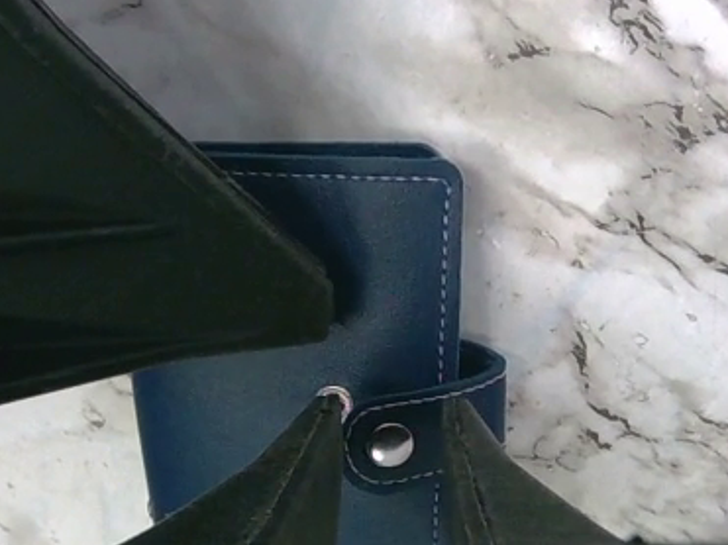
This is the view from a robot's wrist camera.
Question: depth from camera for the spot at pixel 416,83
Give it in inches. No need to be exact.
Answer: Its depth is about 6 inches.

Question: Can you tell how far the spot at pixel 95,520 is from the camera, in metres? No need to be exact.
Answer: Estimated at 0.22 metres.

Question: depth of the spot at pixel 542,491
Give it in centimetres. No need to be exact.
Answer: Maybe 9 centimetres.

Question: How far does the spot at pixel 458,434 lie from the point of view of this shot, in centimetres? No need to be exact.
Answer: Maybe 12 centimetres.

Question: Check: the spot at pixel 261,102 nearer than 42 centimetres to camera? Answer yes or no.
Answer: yes

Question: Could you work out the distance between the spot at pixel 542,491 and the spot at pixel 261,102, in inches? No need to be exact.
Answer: 4 inches

